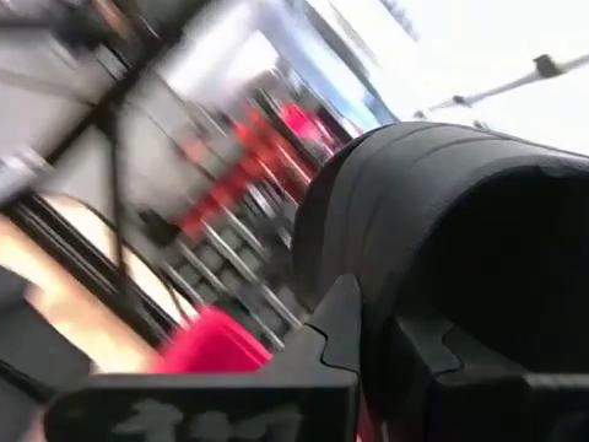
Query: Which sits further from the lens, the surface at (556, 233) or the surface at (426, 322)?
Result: the surface at (556, 233)
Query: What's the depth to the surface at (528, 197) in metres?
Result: approx. 0.13 m
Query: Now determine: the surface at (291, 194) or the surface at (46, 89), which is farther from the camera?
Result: the surface at (46, 89)
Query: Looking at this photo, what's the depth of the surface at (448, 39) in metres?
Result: approx. 3.02 m
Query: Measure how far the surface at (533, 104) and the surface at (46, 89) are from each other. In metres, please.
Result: approx. 3.68 m
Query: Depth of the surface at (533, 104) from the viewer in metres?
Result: approx. 2.79 m
